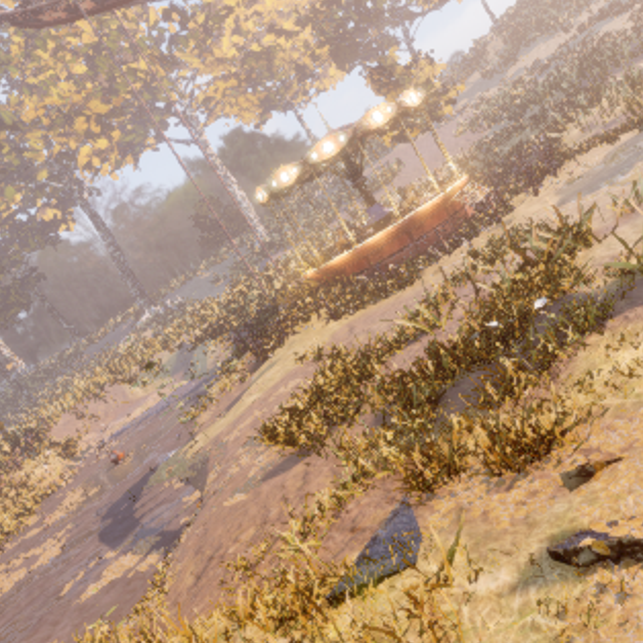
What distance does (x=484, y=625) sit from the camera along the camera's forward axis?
440cm

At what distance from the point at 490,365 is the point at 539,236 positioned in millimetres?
3803

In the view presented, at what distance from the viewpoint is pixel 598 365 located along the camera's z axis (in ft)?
22.9

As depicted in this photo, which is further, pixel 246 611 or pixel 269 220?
pixel 269 220

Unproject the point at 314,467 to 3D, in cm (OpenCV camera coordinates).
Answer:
(-8, 214, 933)

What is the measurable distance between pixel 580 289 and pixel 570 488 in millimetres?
5377

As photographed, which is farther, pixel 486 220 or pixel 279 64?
pixel 279 64

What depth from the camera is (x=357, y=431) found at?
9.72 meters

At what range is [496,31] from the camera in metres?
66.2

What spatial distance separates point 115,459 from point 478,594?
2008 cm

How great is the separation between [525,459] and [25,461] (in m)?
29.0

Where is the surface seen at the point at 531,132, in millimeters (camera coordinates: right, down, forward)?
(11113, -9776, 34526)

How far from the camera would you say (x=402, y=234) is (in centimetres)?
2449

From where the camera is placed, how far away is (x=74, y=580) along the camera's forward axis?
13.0 metres

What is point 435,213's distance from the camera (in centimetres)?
2478

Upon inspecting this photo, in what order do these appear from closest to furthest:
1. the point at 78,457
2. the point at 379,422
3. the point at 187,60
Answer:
the point at 379,422 < the point at 78,457 < the point at 187,60

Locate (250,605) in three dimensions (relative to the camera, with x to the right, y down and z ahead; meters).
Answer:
(-0.63, 2.62, 5.88)

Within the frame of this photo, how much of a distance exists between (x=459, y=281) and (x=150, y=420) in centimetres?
1788

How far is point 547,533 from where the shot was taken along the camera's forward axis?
4750 mm

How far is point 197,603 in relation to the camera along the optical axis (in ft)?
24.2

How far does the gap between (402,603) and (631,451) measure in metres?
2.25

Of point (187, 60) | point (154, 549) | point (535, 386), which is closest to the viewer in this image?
point (535, 386)

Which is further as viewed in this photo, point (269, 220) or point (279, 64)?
point (269, 220)
